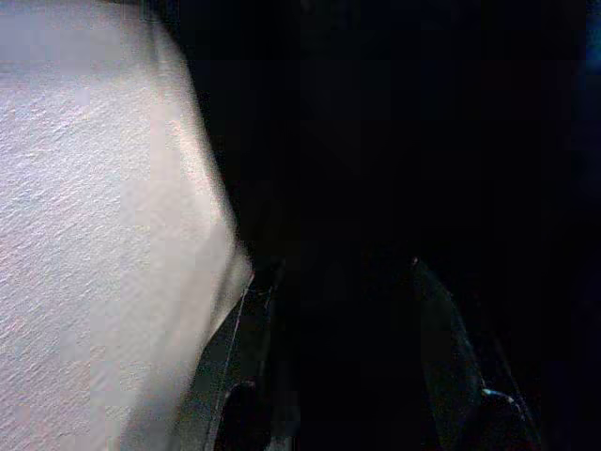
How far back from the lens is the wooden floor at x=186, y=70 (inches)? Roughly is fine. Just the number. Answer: not in view
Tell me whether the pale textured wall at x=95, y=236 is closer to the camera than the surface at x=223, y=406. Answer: no
